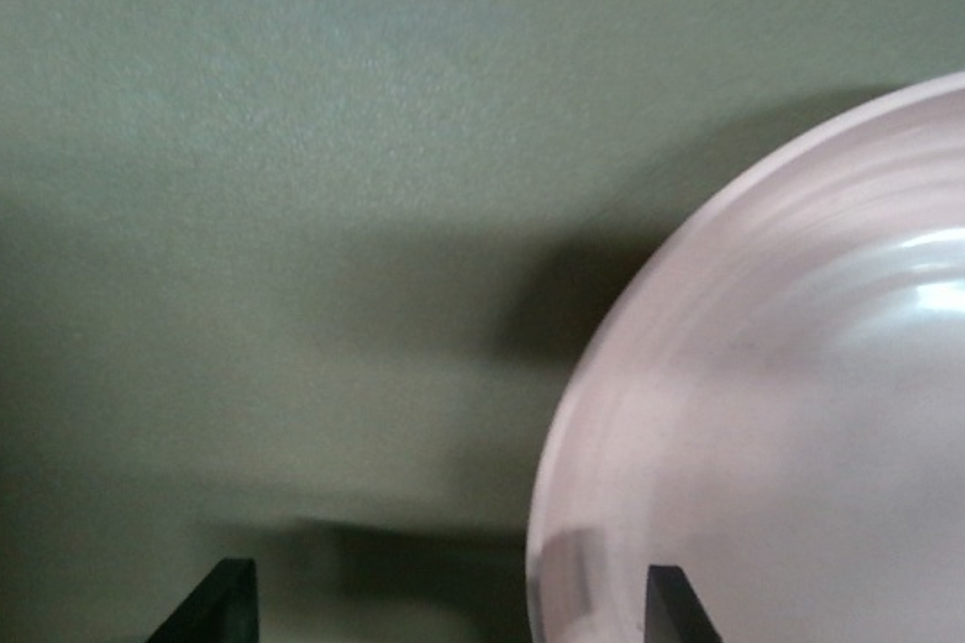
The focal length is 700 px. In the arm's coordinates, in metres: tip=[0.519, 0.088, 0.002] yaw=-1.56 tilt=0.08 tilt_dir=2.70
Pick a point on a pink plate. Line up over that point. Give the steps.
Pink plate: at (846, 443)
Spot straight below the gripper: (454, 588)
Gap right in the image ≈ 0.091 m
Gap up in the image ≈ 0.038 m
Image right, in the arm's axes = (cos(yaw), sin(yaw)) = (cos(-1.56), sin(-1.56)) = (0.011, -1.000)
Image up, in the arm's axes = (-sin(yaw), cos(yaw)) = (1.000, 0.011)
Move = gap right × image right + gap up × image up = 0.091 × (0.011, -1.000) + 0.038 × (1.000, 0.011) = (0.039, -0.091) m
Target = tip + move = (0.519, 0.088) + (0.039, -0.091) = (0.558, -0.003) m
Length of the move = √(0.039² + (-0.091)²) = 0.099 m
Already lined up (within 0.02 m)? 0.099 ≥ 0.02, so no
